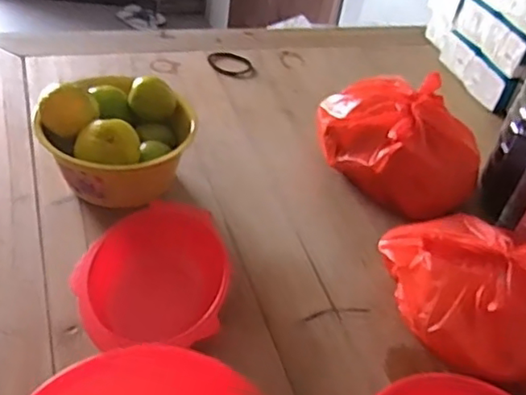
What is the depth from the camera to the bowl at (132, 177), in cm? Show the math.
Edges: (32, 132), (196, 132)
Physical span across the line of sight ≈ 19.6 cm
Apparent span = 196 − 32 = 164 px
Focal length ≈ 600 px
Distance from the camera = focal length × physical span ÷ apparent span = 600 × 19.6 ÷ 164 = 71.7 cm
